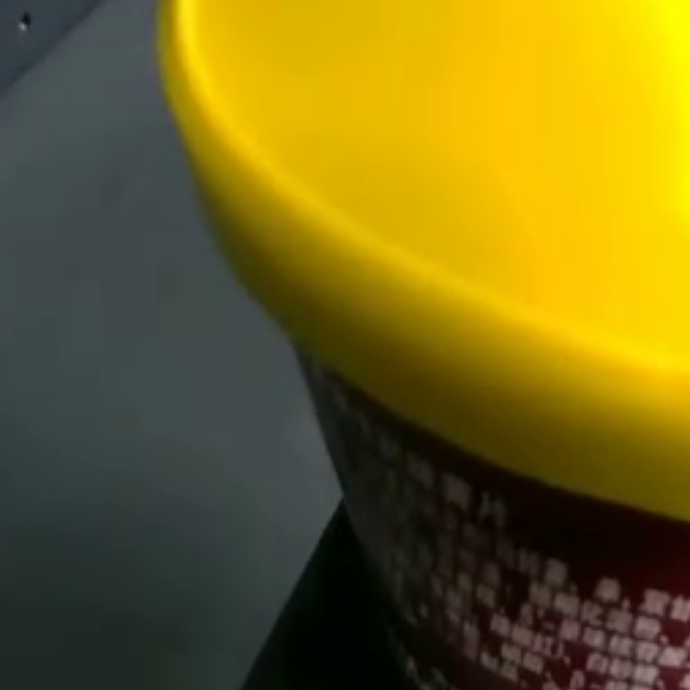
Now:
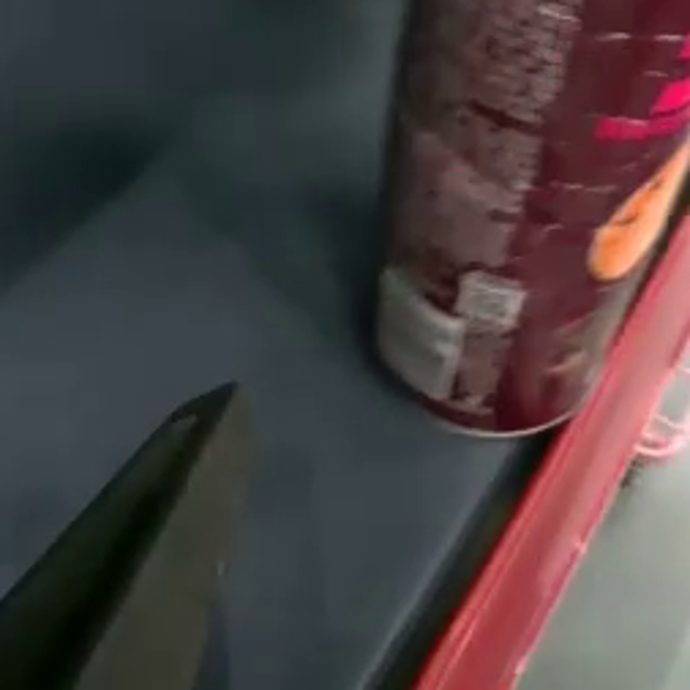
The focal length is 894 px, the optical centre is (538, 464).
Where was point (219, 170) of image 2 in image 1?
[202, 662]
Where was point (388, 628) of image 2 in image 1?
out of view
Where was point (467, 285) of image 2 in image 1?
out of view
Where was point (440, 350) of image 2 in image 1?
out of view
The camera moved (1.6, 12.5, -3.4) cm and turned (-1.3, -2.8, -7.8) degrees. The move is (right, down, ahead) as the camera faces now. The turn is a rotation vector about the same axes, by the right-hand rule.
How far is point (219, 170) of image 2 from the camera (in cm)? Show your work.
Match in image 1: (202, 662)
Lens distortion: small
Corrected for the turn = (202, 662) rotated by (1.3, 2.8, 7.8) degrees = (230, 594)
Disparity in y = 594 - 170 = 424 px
Pixels from centre = 594 - 464 = 130 px
Depth = (focal length · move down - pixels from centre · move ahead) / disparity = (894 · 12.5 - 130 · (-3.4)) / 424 = (11175 - (-442)) / 424 = 11617 / 424 = 27.4 cm
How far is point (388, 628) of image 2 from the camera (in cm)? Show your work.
Match in image 1: out of view, so can't triangulate
Depth by eye ≈ 21.2 cm
